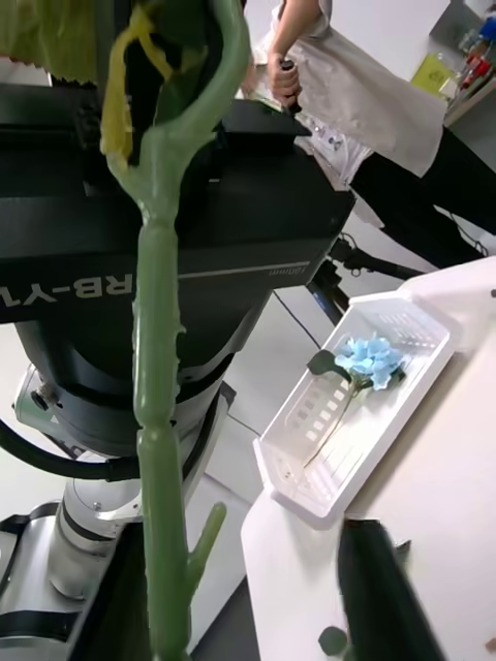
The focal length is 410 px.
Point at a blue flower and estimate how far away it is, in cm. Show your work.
Location: (377, 362)
Edge pixels: (356, 378), (384, 338)
Size in pixels = √((384 - 356)² + (378 - 338)²) = 49 px
Real size ≈ 8.7 cm
Depth = focal length × real size / size in pixels = 410 × 8.7 / 49 = 72.8 cm
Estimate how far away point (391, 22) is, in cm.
217.3
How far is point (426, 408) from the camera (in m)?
0.585
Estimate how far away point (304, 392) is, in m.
0.823
